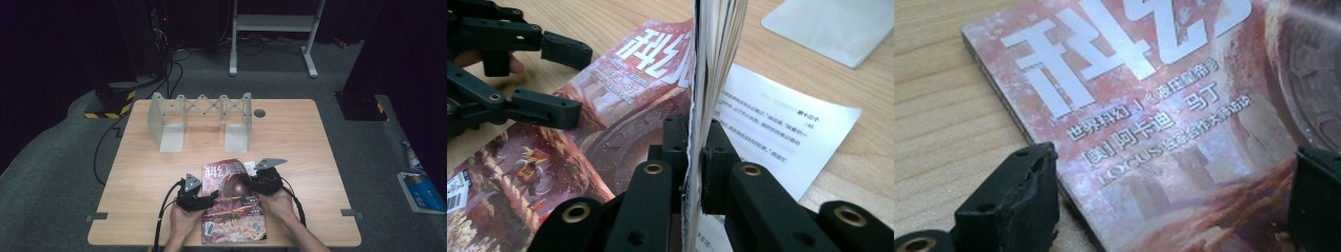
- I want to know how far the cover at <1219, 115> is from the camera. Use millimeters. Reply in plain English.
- The z-distance from the camera to the cover at <1219, 115> is 112 mm.
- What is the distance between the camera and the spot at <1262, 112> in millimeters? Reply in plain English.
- The spot at <1262, 112> sits 114 mm from the camera.
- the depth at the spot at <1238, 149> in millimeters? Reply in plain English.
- Looking through the camera, the spot at <1238, 149> is about 104 mm away.
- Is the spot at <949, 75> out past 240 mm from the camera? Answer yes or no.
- no
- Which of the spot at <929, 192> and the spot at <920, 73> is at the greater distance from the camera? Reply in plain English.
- Looking at the spot at <929, 192> and the spot at <920, 73>, the one further back is the spot at <920, 73>.
